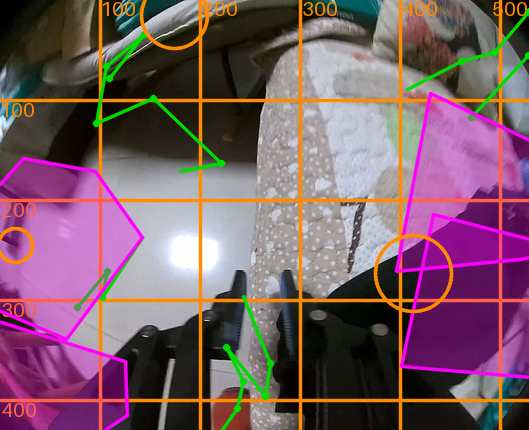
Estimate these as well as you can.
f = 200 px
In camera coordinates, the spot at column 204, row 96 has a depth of 0.67 meters.
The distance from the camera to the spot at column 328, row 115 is 0.19 meters.
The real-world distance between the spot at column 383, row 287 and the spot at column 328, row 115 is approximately 0.18 meters.
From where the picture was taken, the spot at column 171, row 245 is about 0.50 meters away.
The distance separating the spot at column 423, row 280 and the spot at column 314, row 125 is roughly 0.18 meters.
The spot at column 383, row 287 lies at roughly 0.13 meters from the camera.
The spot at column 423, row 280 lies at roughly 0.12 meters from the camera.
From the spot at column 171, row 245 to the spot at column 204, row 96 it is 0.58 meters.
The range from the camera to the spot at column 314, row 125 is 0.20 meters.
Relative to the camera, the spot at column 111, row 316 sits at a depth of 0.43 meters.
